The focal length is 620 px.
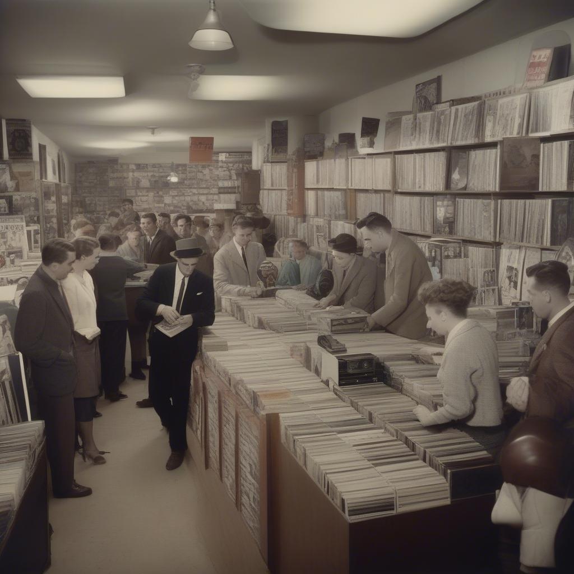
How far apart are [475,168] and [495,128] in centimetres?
41

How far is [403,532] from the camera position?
5.68ft

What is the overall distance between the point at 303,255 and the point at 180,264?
6.84 ft

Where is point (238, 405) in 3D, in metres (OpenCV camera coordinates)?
(-0.21, 0.52, 2.71)

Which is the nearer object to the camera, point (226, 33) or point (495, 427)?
point (495, 427)

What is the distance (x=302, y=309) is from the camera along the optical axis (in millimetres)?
3678

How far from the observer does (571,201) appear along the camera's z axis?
3.56m

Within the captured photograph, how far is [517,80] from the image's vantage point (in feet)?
14.5

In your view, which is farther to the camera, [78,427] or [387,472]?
[78,427]

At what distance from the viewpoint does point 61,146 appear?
13977 millimetres

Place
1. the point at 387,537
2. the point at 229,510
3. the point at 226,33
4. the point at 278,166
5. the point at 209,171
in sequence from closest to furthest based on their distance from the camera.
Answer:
the point at 387,537 < the point at 229,510 < the point at 226,33 < the point at 278,166 < the point at 209,171

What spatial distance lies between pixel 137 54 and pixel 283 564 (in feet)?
13.2

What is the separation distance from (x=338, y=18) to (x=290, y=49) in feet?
4.33

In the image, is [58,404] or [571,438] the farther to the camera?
[58,404]

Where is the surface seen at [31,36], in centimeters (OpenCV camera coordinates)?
(-173, -170, 418)

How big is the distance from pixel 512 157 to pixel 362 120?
299 centimetres

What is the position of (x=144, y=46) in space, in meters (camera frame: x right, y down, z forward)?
(-1.05, -1.78, 4.56)

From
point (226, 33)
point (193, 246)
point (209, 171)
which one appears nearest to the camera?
point (226, 33)

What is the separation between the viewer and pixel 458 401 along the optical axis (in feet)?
6.73

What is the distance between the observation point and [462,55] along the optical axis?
16.3 feet

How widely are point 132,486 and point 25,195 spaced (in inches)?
167

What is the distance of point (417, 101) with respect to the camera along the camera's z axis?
5.88 meters

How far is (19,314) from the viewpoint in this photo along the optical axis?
3324 mm
